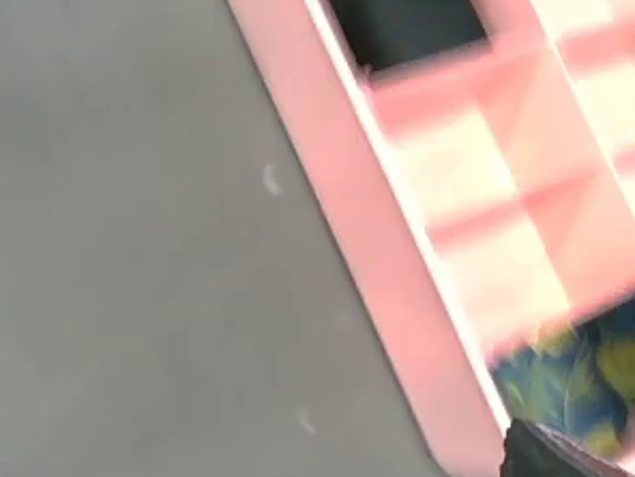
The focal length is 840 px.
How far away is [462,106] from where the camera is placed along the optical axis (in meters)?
0.425

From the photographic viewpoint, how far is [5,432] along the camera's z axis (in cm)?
32.7

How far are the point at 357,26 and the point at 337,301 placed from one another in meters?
0.123

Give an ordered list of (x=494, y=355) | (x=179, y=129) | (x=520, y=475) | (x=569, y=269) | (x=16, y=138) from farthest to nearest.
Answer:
(x=569, y=269) → (x=179, y=129) → (x=16, y=138) → (x=494, y=355) → (x=520, y=475)

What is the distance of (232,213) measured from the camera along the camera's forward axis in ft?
1.280

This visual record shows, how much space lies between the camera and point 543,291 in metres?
0.429

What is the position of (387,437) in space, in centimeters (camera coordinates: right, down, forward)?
(3.2, 9.2, 38.4)

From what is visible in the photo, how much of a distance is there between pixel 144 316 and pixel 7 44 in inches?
5.38

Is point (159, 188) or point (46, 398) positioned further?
point (159, 188)

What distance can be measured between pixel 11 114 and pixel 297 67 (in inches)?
4.97

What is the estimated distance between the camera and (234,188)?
394 mm

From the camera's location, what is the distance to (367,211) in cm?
35.8

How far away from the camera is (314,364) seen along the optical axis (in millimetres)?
382

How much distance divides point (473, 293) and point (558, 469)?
0.294 metres

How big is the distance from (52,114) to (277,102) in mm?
104

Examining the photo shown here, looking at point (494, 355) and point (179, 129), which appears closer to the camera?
point (494, 355)

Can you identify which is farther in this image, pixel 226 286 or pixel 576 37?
pixel 576 37

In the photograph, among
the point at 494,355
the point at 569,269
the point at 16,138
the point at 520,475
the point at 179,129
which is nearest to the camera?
the point at 520,475

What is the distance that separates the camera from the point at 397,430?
1.270 ft

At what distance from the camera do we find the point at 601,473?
11.7cm

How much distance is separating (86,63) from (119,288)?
0.106m

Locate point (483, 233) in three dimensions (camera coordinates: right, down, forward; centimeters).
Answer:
(8.2, -0.2, 42.5)

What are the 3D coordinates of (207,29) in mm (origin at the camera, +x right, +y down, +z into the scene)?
(-54, -100, 414)
